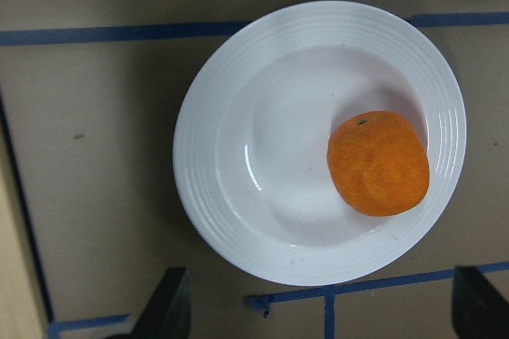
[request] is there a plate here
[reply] Yep.
